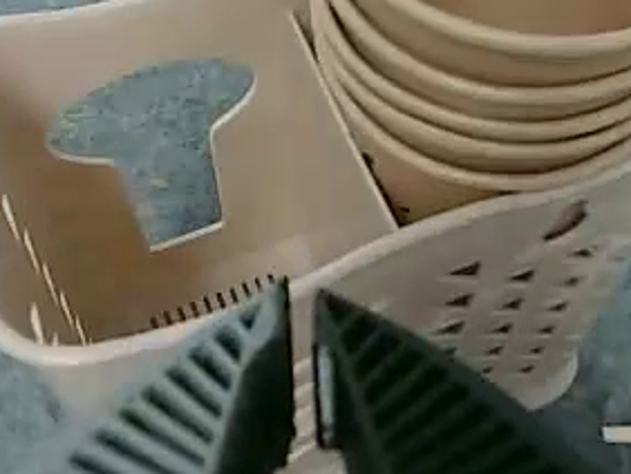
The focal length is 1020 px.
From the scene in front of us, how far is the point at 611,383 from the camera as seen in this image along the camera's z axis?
0.354m

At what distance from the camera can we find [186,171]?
387 millimetres

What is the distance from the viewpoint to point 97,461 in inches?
3.82

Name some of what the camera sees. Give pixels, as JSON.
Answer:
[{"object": "basket", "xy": [90, 269]}]

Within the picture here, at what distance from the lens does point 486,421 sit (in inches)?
3.92
